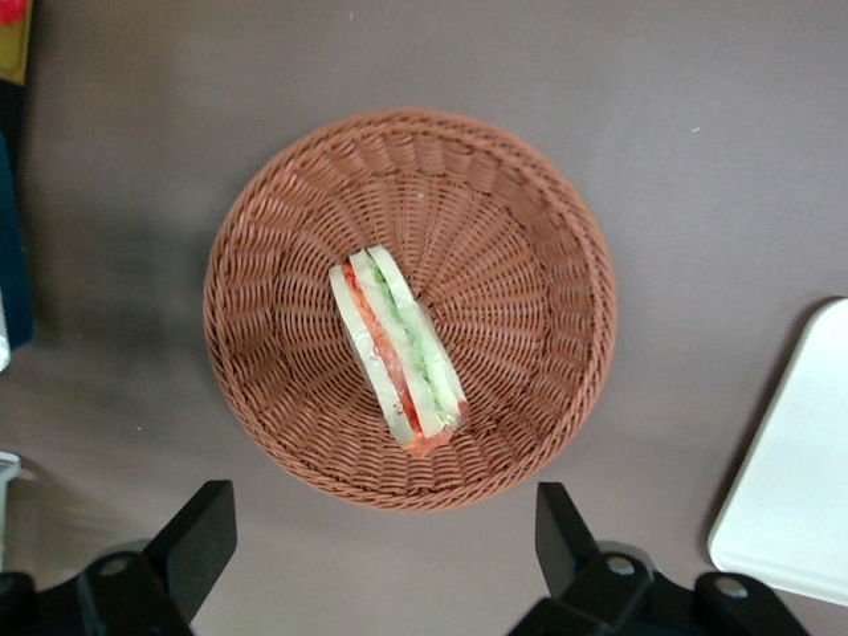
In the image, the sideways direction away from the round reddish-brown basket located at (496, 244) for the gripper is left.
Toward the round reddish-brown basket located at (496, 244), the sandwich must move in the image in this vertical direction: up.
